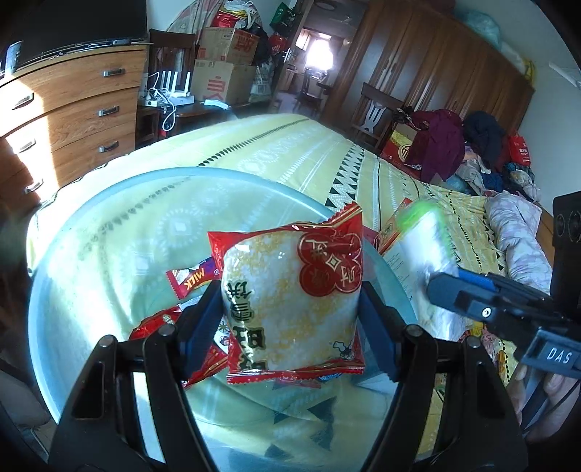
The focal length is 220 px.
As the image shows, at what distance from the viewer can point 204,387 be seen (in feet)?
0.58

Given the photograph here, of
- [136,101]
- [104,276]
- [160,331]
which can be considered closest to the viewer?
[160,331]

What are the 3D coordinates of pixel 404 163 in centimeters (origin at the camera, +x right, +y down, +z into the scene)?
(93.1, -52.6, 152.6)

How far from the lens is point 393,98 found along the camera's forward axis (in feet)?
5.11

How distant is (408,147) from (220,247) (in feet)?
5.91

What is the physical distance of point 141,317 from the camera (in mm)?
198

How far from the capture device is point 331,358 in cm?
9.5

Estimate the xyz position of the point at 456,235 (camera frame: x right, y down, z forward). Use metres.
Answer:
(0.780, 0.022, 0.808)

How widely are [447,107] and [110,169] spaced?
7.731 feet

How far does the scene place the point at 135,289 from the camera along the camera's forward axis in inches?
8.51

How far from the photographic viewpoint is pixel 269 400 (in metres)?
0.19

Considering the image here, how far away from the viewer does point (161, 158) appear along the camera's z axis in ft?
1.42

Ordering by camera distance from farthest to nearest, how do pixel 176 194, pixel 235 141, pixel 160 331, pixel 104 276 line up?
1. pixel 235 141
2. pixel 176 194
3. pixel 104 276
4. pixel 160 331

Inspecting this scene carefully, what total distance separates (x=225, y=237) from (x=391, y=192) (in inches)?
34.03

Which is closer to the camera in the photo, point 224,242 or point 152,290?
point 224,242

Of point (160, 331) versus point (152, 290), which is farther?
point (152, 290)

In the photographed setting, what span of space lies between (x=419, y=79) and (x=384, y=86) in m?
0.36

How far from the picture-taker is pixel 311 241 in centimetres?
10.4

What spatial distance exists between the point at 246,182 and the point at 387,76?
80.79 inches

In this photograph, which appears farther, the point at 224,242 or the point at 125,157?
the point at 125,157

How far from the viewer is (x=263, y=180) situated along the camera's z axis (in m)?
0.28

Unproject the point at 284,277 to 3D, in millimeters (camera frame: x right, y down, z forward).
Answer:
(-1, 21, 99)

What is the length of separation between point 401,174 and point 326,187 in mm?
758
